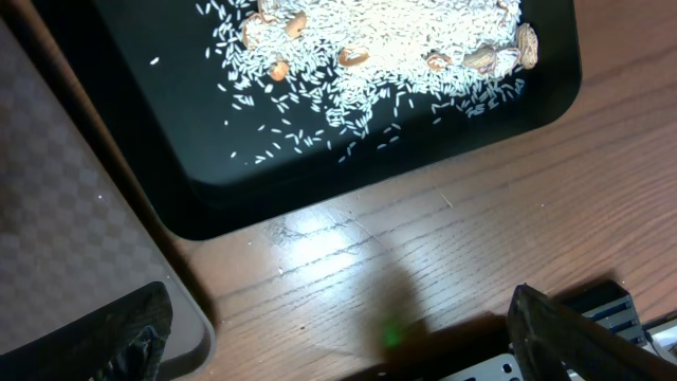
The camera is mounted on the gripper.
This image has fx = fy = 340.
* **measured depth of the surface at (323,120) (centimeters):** 23.9
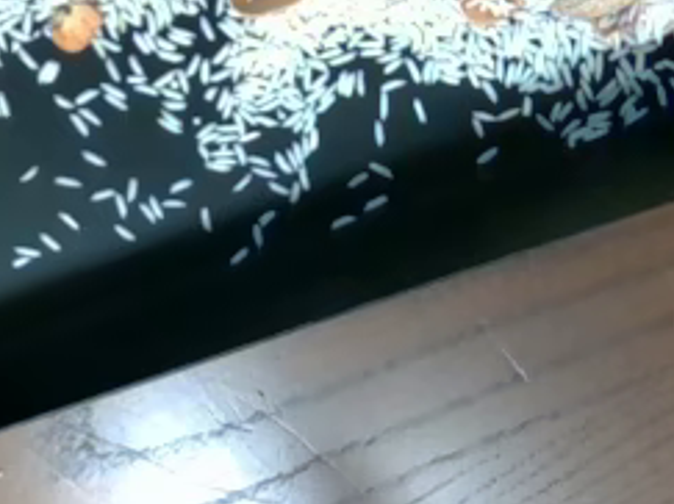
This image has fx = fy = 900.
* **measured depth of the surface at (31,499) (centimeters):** 26.4
